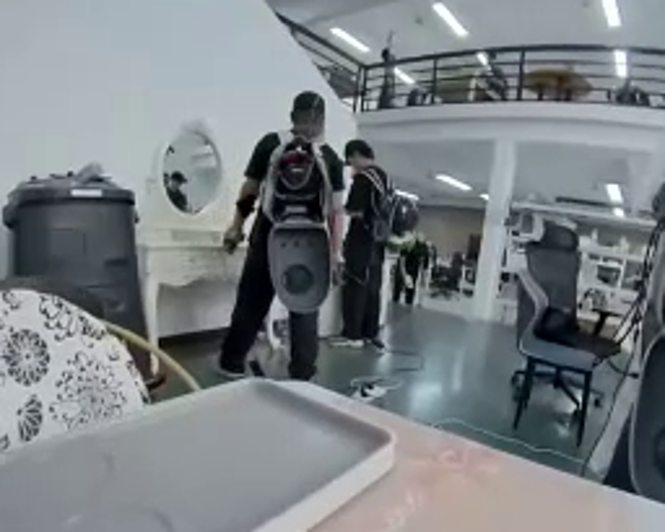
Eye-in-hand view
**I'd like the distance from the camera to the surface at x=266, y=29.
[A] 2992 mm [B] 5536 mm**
[A]

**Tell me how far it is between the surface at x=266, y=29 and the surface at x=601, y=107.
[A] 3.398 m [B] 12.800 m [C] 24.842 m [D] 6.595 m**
[A]

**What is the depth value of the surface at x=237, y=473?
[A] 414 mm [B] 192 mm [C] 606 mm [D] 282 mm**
[D]

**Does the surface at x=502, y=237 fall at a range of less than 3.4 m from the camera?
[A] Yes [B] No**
[B]

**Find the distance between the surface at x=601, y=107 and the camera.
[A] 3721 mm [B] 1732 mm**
[A]

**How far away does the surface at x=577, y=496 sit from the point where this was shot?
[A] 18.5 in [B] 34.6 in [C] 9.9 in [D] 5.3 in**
[C]

